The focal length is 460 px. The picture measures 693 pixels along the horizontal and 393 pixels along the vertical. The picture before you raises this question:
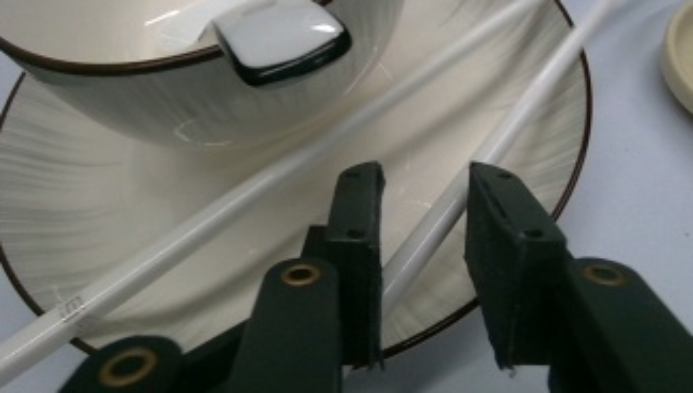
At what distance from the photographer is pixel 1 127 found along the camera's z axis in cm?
15.2

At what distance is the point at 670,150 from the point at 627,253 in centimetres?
4.2

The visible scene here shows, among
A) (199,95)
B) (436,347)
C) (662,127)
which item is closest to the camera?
(199,95)

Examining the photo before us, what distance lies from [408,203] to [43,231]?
0.11 m

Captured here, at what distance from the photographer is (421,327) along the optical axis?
4.06 inches

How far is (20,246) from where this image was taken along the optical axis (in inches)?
5.23

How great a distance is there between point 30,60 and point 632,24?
0.20 m

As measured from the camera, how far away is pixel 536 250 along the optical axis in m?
0.07

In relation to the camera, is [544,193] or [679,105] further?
[679,105]

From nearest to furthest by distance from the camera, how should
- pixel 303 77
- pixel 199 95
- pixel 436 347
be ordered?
pixel 303 77 < pixel 199 95 < pixel 436 347

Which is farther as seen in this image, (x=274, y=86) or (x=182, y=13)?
(x=182, y=13)

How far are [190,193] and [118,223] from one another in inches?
0.93

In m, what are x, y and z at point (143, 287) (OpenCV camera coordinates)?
(-0.058, 0.026, 0.138)

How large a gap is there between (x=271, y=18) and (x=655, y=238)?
0.13 meters

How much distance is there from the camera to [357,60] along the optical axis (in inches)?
4.58

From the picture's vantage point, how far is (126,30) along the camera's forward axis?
0.15 metres

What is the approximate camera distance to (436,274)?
106 millimetres

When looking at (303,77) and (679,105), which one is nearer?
(303,77)

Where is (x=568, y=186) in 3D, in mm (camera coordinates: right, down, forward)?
(55, -2, 110)

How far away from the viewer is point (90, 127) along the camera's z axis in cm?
17.1

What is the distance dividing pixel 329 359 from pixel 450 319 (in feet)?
0.15

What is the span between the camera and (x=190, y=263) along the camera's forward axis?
146mm

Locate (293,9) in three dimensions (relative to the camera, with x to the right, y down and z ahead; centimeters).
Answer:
(-0.8, -3.0, 7.4)
